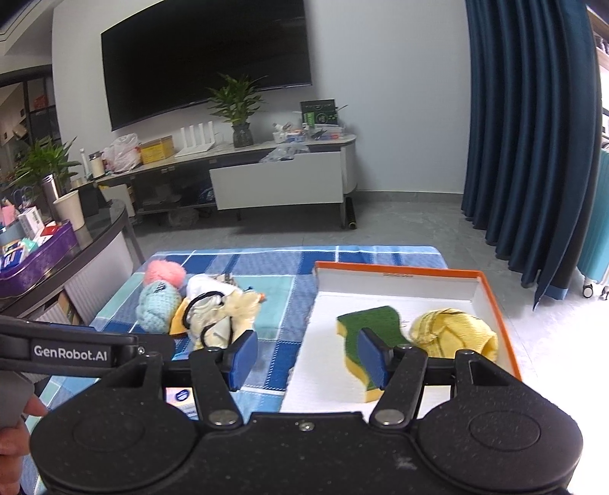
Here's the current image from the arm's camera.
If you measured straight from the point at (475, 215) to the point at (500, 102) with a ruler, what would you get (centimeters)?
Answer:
62.0 cm
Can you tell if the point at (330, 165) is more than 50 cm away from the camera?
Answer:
yes
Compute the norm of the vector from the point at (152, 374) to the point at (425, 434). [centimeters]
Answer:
7.5 cm
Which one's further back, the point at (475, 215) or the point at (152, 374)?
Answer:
the point at (475, 215)
